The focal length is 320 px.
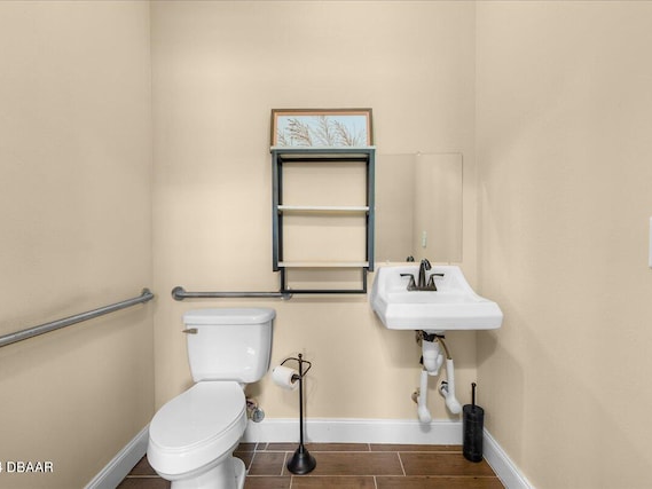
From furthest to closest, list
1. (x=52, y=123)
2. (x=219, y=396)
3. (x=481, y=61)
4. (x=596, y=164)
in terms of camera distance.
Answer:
1. (x=481, y=61)
2. (x=219, y=396)
3. (x=52, y=123)
4. (x=596, y=164)

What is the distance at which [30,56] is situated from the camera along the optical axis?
106 centimetres

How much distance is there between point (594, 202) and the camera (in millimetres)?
960

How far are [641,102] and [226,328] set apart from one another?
66.9 inches

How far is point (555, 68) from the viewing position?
3.67 feet

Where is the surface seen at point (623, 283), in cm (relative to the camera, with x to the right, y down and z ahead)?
(81, 11, 86)

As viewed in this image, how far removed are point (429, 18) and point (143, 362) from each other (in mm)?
2380

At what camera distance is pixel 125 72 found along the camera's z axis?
1530 mm

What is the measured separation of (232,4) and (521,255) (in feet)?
6.37

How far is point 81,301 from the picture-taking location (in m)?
1.26

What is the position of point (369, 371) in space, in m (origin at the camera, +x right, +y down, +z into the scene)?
(0.24, 0.70, 1.74)

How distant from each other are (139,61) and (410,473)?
2465mm

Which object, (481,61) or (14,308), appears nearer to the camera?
(14,308)

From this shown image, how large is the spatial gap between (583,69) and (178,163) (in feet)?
5.87

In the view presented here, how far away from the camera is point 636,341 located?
826mm

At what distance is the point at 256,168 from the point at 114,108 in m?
0.69

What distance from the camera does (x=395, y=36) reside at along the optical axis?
66.9 inches

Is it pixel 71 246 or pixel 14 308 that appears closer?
pixel 14 308

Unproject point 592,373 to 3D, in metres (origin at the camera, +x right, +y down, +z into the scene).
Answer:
(0.82, 0.40, 0.96)

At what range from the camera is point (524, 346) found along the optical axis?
1312mm

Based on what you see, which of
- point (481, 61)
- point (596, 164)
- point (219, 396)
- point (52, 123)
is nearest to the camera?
point (596, 164)

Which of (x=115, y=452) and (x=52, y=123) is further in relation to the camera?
(x=115, y=452)

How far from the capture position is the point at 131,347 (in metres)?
1.57
